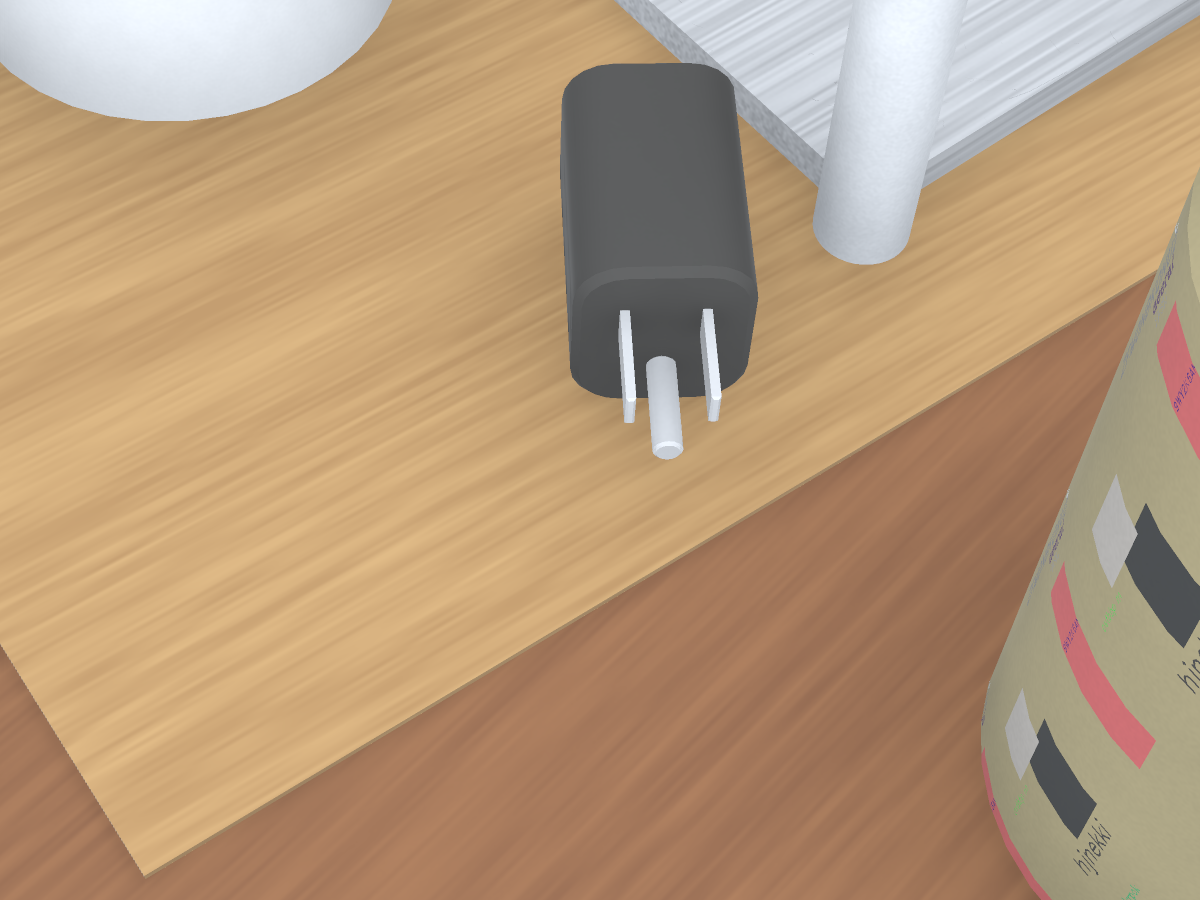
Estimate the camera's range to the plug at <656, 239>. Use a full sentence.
The plug at <656, 239> appears at a camera distance of 0.316 metres.
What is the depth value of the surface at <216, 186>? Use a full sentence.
The photo places the surface at <216, 186> at a depth of 0.362 metres.
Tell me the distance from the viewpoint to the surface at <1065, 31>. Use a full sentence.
Looking through the camera, the surface at <1065, 31> is about 0.380 metres away.
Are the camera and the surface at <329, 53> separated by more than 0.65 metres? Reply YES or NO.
NO
